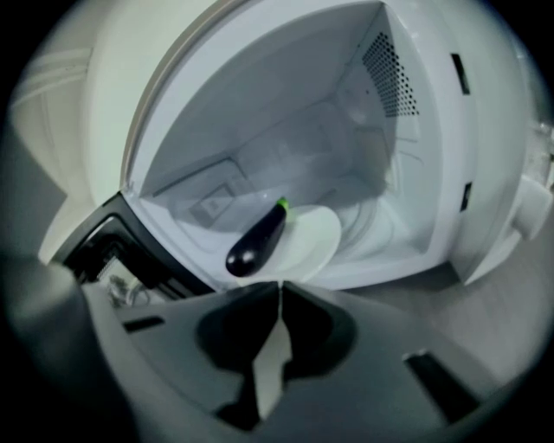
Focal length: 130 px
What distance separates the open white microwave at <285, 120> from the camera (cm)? Approx. 24.2 centimetres
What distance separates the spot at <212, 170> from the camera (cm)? Approx. 26.1 centimetres
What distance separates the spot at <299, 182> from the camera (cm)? Approx. 32.7 centimetres
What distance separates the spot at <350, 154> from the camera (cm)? Approx. 24.0 centimetres
